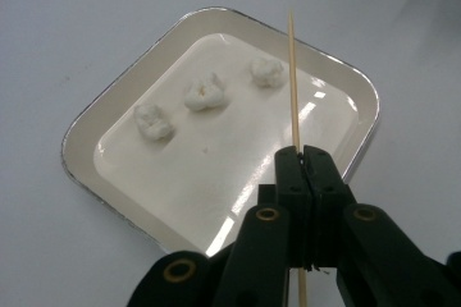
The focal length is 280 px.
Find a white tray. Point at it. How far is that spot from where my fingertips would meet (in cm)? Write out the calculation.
Where the fingertips would meet: at (295, 172), depth ≈ 11.4 cm
White tray: at (178, 183), depth ≈ 16.5 cm
Ahead = object depth - fingertip depth = 16.5 - 11.4 = 5.1 cm
Right of the fingertips ≈ -6.5 cm
Down from the fingertips ≈ 1.0 cm
Distance = √(ahead² + right² + down²) = √(5.1² + (-6.5)² + 1.0²) = 8.3 cm
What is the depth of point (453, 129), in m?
0.182
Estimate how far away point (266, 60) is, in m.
0.183
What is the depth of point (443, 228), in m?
0.157
